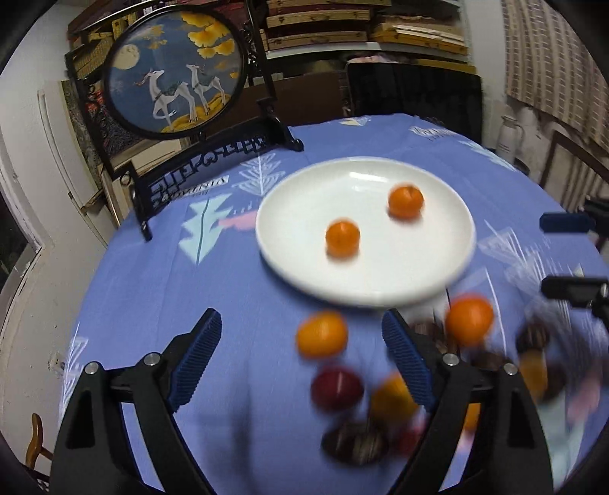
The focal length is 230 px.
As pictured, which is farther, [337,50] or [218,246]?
[337,50]

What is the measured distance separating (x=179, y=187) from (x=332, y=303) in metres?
0.40

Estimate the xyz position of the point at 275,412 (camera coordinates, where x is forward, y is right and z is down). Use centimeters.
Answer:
(14.6, -2.0, 12.4)

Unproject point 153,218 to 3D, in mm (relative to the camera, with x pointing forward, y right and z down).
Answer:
(405, -300, -64)

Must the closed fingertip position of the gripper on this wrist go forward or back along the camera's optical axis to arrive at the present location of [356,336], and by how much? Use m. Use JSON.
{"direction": "forward", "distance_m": 0.054}

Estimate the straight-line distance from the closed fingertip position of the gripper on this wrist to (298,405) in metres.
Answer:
0.08

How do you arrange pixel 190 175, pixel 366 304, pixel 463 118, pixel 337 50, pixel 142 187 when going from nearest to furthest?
1. pixel 366 304
2. pixel 142 187
3. pixel 190 175
4. pixel 337 50
5. pixel 463 118

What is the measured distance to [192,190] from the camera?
450 millimetres

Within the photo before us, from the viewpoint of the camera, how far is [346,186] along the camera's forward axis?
1.094 feet

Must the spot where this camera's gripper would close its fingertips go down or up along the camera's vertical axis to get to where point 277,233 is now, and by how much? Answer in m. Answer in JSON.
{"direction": "up", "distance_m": 0.053}

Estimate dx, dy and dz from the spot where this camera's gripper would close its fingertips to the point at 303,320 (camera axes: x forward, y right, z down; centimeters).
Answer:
(7.2, 0.3, 2.8)

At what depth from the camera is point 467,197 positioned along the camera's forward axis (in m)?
0.29

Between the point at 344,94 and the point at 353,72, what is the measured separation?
143 mm

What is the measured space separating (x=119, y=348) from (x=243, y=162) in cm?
45.3

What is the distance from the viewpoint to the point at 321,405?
130mm

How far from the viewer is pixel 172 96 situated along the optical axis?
32.2 cm

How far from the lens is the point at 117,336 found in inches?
8.30

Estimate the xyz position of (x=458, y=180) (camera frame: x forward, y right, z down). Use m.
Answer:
(0.320, 0.267, -0.119)

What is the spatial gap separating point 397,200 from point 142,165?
130.9cm

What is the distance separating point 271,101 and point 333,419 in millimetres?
575

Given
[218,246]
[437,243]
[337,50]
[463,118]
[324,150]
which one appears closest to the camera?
[437,243]

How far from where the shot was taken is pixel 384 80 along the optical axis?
911mm

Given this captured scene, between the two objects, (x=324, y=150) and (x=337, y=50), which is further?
(x=337, y=50)

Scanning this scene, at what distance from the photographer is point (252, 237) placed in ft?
0.97

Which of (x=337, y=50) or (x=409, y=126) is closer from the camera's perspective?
(x=409, y=126)

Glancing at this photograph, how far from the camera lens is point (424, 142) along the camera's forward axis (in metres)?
0.43

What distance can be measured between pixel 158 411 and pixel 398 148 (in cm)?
52.1
